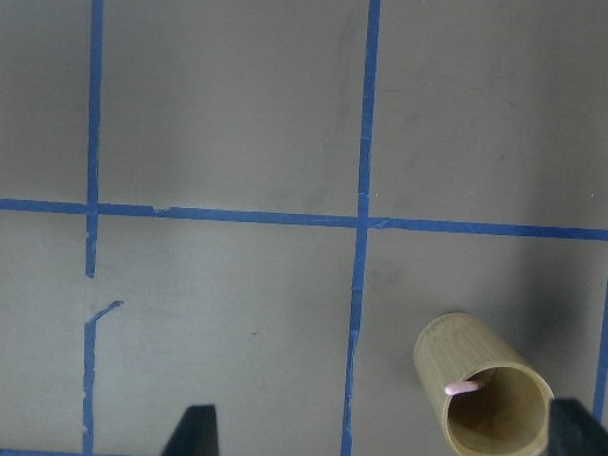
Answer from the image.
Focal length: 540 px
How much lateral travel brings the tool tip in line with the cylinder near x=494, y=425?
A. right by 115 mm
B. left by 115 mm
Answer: A.
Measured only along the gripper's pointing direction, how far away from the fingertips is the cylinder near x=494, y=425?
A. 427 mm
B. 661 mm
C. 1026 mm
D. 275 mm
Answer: D.
